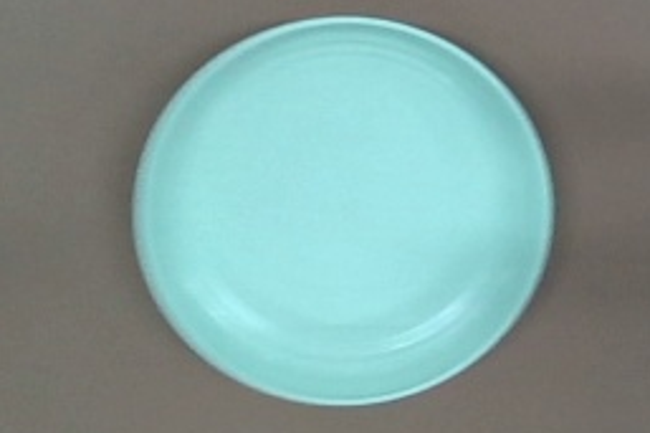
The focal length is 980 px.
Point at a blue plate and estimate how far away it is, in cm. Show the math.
Pixel: (347, 181)
Edges: (135, 211), (552, 211)
Span in the image = 552 - 135 = 417 px
Real span ≈ 20.0 cm
Depth = focal length * real span / span in the image = 980 * 20.0 / 417 = 47.0 cm
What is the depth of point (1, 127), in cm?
47.2
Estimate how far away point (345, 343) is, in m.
0.511
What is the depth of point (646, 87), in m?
0.491
